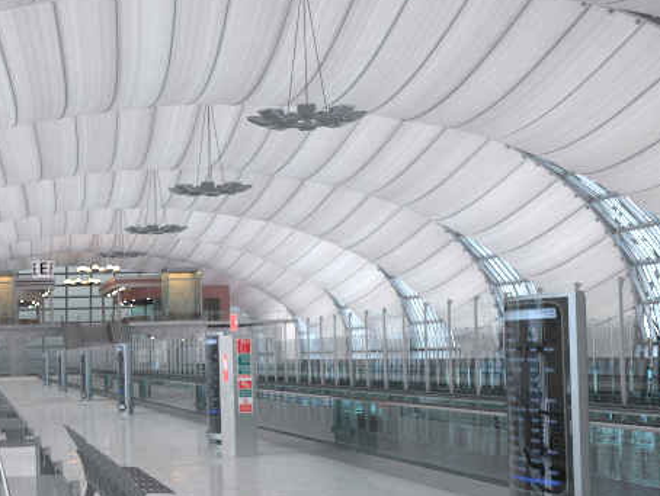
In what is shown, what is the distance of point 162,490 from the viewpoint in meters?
10.0

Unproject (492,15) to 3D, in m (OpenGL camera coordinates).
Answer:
(5.69, 8.27, -47.93)

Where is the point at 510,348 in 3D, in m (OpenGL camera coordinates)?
(1.28, -0.72, -9.39)

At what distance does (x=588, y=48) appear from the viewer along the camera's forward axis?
49.6 metres

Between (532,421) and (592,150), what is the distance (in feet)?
155

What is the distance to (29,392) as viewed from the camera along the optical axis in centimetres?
6011

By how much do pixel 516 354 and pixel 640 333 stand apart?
4.43m

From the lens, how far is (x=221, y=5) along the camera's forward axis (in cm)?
4554

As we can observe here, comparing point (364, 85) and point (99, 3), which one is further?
point (364, 85)

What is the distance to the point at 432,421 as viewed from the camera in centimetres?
1463

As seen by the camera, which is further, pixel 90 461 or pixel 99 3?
pixel 99 3

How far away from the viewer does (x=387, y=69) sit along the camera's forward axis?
5044cm

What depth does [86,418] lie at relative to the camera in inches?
1270

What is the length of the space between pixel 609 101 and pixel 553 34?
14.7 ft

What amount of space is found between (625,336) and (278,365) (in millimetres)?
15359

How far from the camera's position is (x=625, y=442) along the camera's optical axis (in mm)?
10448

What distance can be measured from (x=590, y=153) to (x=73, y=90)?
70.8 feet

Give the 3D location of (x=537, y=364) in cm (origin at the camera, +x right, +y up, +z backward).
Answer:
(141, -80, -904)

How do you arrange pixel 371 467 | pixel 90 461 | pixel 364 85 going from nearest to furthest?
pixel 90 461 → pixel 371 467 → pixel 364 85

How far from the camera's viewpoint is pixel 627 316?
13585mm

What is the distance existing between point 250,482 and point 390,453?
191 centimetres

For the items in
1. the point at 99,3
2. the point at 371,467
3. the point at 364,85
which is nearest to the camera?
the point at 371,467
